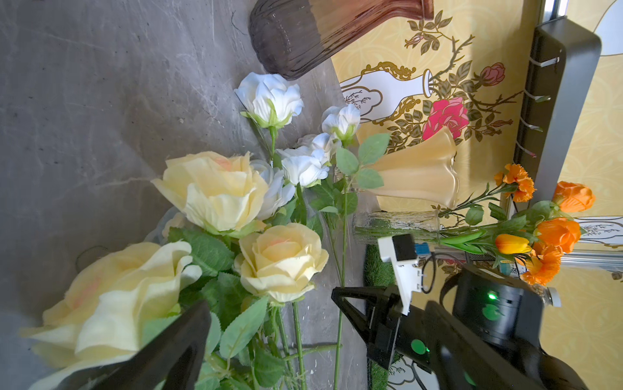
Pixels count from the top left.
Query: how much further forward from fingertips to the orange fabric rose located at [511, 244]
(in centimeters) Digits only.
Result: 22.9
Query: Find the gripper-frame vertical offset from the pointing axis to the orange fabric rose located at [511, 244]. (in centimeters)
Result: 15.9 down
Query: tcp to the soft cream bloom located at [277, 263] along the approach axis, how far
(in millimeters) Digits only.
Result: 63
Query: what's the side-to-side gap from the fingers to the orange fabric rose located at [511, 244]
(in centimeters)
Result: 34.0 to the right
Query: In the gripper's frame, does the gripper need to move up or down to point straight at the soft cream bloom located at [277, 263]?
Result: down
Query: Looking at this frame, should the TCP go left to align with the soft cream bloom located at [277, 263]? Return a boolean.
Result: true
